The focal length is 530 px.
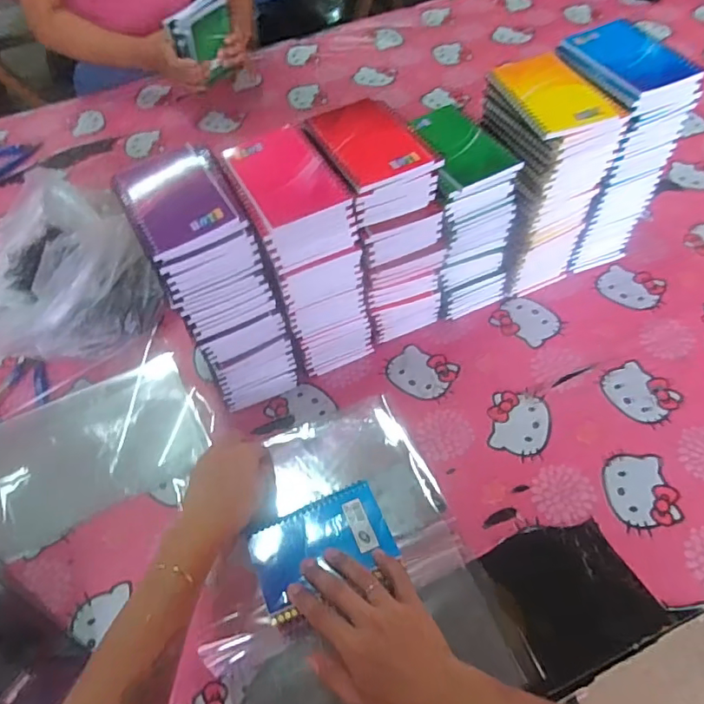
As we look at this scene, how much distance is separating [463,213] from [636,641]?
1.527ft

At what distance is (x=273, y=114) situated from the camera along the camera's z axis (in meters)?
1.038

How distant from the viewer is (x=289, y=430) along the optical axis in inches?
25.50

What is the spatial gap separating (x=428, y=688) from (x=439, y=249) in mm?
432

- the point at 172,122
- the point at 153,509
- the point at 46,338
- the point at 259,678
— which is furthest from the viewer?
the point at 172,122

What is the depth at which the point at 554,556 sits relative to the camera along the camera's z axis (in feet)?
1.835

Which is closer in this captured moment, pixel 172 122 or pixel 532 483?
pixel 532 483

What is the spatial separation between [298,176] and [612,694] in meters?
1.378

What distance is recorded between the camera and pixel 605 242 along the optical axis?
2.459 feet

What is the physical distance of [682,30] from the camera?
1167 mm

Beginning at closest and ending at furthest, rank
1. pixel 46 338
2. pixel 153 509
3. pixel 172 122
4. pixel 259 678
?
pixel 259 678 < pixel 153 509 < pixel 46 338 < pixel 172 122

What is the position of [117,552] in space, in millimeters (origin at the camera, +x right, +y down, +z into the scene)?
(-256, 219, 576)

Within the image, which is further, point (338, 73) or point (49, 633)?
point (338, 73)

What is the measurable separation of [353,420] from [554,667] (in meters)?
0.320

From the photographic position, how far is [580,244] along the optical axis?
725 mm

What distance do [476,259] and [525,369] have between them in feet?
0.506

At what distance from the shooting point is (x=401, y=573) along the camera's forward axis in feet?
1.588

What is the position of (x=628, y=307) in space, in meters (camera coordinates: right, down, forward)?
(0.380, -0.061, 0.742)

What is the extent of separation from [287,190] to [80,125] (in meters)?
0.768

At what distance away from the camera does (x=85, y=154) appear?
100.1 cm

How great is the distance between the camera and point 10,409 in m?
0.681

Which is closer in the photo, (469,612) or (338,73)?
(469,612)

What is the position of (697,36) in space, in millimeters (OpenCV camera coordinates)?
(724, -661, 1141)
